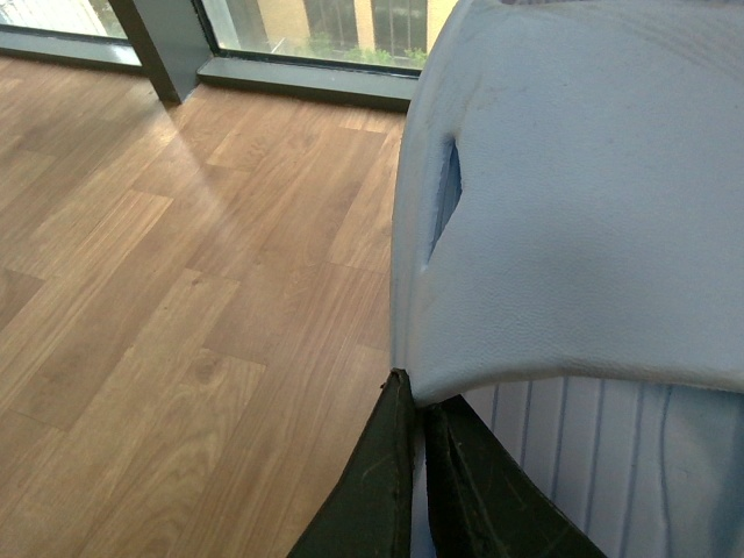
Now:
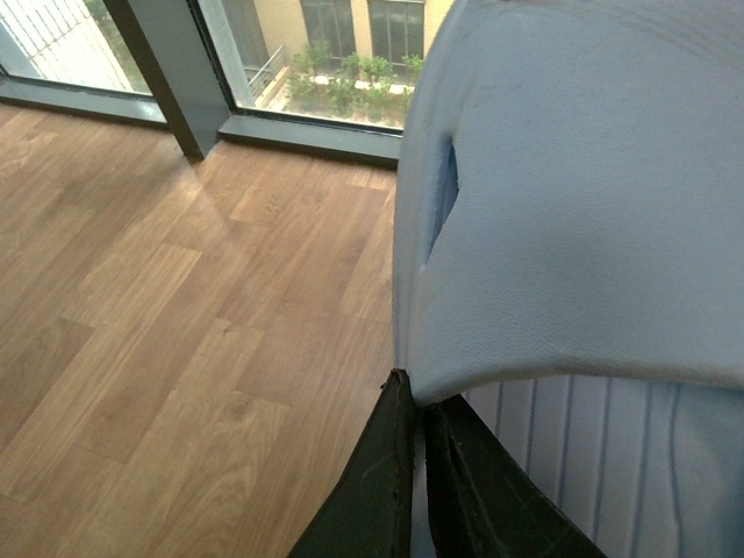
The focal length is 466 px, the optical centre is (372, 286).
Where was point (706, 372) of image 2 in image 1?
on the gripper
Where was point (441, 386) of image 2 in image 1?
on the gripper
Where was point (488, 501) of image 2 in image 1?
on the gripper
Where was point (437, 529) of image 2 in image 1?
on the gripper
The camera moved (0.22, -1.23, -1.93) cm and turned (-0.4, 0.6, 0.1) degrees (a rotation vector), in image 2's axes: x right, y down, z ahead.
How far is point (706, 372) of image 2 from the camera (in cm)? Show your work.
Same point in image 1: it moves with the camera, so can't triangulate
Depth by eye ≈ 6.6 cm
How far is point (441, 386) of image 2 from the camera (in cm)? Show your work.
Same point in image 1: it moves with the camera, so can't triangulate
Depth by eye ≈ 7.8 cm
